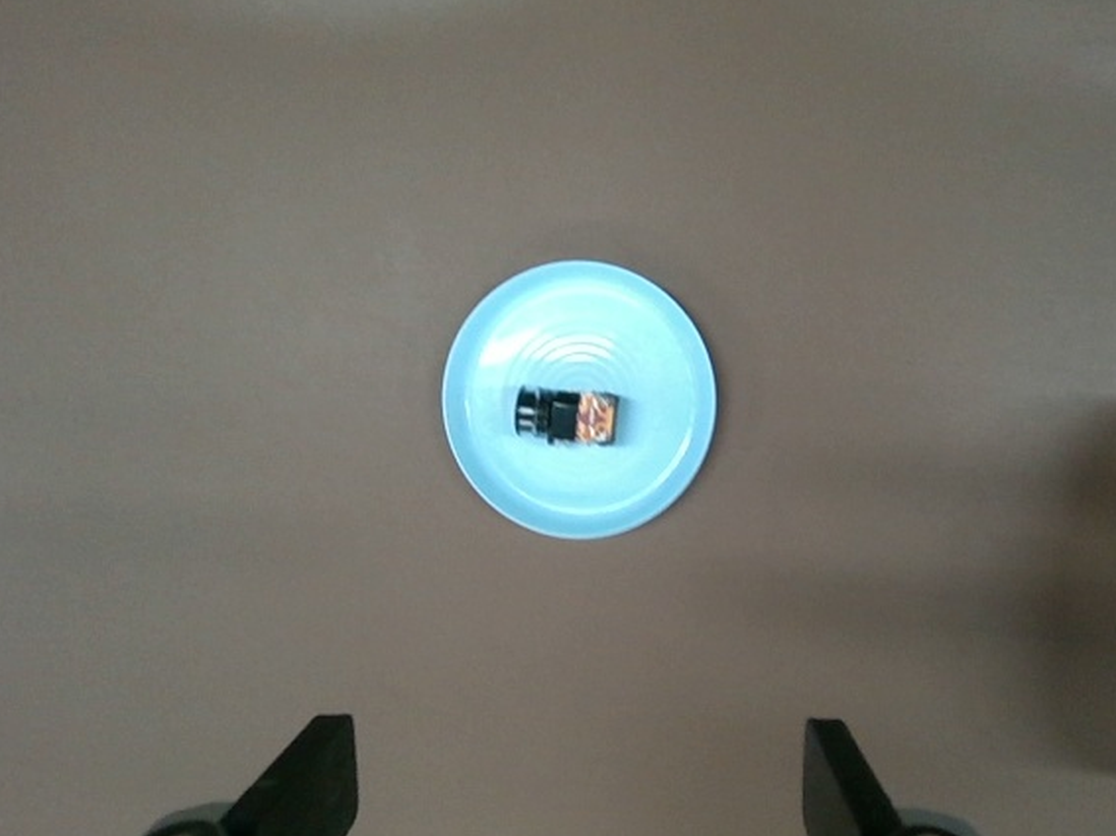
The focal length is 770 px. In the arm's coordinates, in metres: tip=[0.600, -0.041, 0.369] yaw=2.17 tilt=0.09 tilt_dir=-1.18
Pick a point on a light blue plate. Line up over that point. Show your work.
Light blue plate: pixel (567, 325)
Spot straight below the gripper: (663, 524)
Offset right in the image ≈ -0.063 m
Offset up in the image ≈ 0.139 m
Image right, in the arm's axes = (cos(yaw), sin(yaw)) = (cos(2.17), sin(2.17)) = (-0.564, 0.826)
Image up, in the arm's axes = (-sin(yaw), cos(yaw)) = (-0.826, -0.564)
Move = offset right × image right + offset up × image up = -0.063 × (-0.564, 0.826) + 0.139 × (-0.826, -0.564) = (-0.079, -0.130) m
Target = tip + move = (0.600, -0.041) + (-0.079, -0.130) = (0.521, -0.171) m
Distance to move = √((-0.079)² + (-0.130)²) = 0.152 m
Lined up already (within 0.02 m)? 0.152 ≥ 0.02, so no
